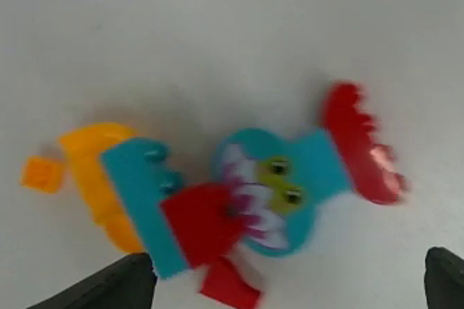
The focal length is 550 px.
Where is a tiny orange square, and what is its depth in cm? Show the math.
Pixel: (39, 172)
Endpoints: (24, 169), (62, 178)
Apparent size = √((62 − 24)² + (178 − 169)²) = 39 px
True size ≈ 2.0 cm
Distance = focal length × true size / apparent size = 550 × 2.0 / 39 = 28.2 cm
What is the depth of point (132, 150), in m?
0.244
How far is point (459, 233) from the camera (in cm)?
28.8
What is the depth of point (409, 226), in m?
0.288
